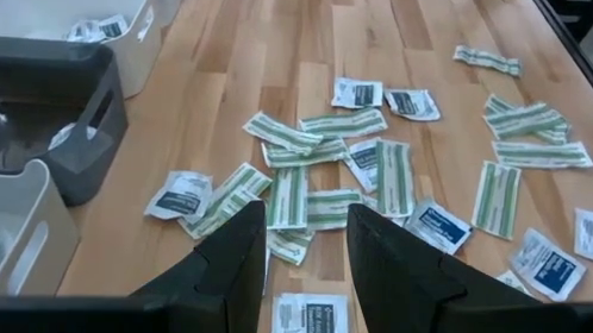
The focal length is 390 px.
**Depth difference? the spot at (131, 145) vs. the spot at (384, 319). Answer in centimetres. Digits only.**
29.9

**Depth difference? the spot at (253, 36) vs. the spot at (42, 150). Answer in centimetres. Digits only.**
13.6

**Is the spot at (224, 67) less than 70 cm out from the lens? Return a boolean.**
true

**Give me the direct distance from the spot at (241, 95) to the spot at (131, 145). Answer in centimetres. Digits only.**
13.1

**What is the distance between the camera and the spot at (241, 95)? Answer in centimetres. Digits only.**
43.5

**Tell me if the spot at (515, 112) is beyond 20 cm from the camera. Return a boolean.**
true

